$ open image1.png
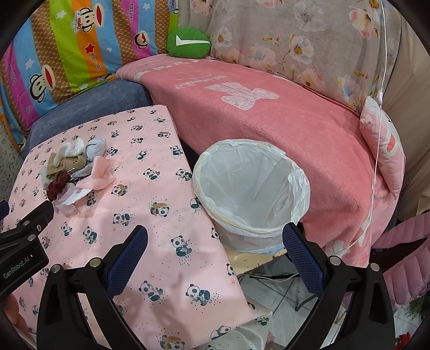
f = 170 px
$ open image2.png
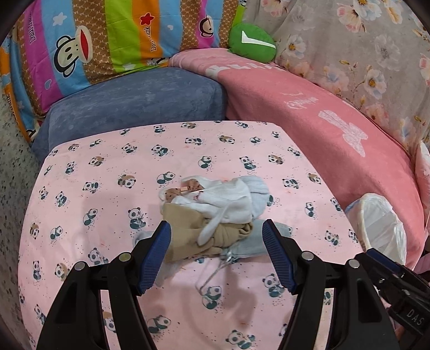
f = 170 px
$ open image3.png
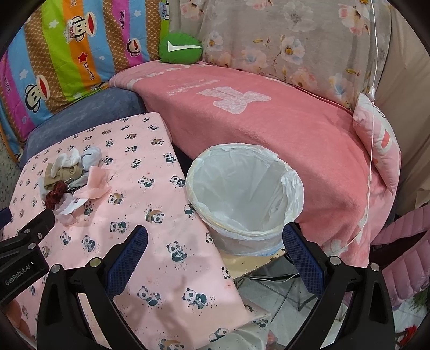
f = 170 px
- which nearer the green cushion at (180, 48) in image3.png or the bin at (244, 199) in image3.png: The bin
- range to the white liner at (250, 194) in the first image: 52.2cm
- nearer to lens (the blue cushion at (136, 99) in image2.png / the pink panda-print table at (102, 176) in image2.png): The pink panda-print table
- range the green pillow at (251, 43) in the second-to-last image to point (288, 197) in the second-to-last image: 109.6cm
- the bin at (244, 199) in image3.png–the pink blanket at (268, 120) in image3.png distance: 25.9cm
